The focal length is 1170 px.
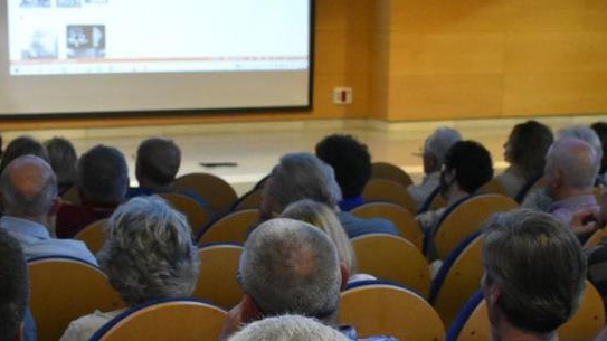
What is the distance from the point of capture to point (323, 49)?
38.3 feet

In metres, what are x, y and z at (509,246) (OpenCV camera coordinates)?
(0.42, 0.16, 2.42)

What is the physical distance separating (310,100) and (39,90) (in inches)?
110

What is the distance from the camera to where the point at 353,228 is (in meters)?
3.91

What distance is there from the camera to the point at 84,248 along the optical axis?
11.6 ft

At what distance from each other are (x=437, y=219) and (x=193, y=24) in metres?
6.59

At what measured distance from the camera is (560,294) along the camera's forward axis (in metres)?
2.37

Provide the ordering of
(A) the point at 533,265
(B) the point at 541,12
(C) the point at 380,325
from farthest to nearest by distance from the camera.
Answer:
(B) the point at 541,12, (C) the point at 380,325, (A) the point at 533,265

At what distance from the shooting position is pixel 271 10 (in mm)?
11353

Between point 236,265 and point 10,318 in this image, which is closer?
point 10,318

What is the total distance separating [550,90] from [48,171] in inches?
380

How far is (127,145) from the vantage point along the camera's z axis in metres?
10.4

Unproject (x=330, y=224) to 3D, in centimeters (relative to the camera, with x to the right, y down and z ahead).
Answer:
(7, 14, 300)

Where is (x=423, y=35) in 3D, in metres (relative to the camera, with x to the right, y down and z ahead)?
(1.18, -1.34, 11.78)

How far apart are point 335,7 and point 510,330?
373 inches

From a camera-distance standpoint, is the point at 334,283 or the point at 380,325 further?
the point at 380,325

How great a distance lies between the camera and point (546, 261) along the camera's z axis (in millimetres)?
2371

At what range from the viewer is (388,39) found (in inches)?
458

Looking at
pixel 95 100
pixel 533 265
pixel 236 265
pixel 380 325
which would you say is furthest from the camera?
pixel 95 100

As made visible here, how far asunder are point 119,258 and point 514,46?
9.99 m

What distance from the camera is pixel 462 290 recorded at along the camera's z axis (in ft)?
12.2

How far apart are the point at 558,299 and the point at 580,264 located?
9 centimetres

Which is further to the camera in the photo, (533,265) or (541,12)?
(541,12)
